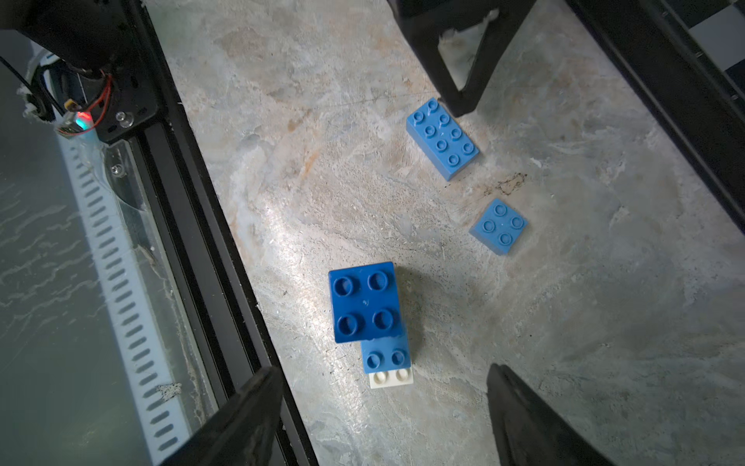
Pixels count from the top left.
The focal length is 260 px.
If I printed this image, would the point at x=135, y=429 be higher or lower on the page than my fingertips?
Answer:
lower
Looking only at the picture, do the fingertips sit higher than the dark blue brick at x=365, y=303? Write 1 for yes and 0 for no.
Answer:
0
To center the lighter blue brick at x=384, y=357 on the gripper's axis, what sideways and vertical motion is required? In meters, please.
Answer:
right 0.003 meters; down 0.061 meters
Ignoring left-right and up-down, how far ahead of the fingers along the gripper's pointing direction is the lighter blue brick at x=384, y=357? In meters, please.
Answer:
0.059 meters
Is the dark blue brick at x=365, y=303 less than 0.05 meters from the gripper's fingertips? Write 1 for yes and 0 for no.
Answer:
1
